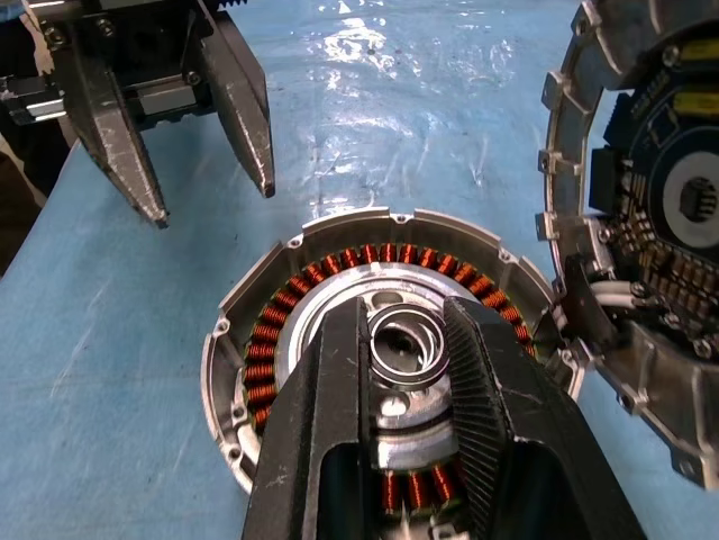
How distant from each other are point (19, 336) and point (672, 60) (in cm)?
20.6

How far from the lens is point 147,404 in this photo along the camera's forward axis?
0.141 m

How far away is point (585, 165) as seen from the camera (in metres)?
0.103

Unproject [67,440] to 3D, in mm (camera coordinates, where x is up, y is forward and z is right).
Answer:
(-53, 136, -89)

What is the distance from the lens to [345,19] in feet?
1.018

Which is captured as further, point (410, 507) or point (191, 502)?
point (191, 502)

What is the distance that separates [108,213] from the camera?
0.651 feet

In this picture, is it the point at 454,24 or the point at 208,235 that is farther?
the point at 454,24

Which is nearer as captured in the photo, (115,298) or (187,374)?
(187,374)

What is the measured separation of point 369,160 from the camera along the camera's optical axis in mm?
212

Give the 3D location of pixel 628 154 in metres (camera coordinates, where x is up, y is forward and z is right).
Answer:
(0.024, 0.092, 0.057)

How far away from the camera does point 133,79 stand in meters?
0.146

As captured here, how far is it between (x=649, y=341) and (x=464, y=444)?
0.143 ft

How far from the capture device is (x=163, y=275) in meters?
0.174

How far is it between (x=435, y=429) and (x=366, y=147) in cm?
15.9

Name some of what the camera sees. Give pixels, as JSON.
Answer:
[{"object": "small silver ring", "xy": [407, 341]}]

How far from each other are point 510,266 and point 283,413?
83mm

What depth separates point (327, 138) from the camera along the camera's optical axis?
0.224 m
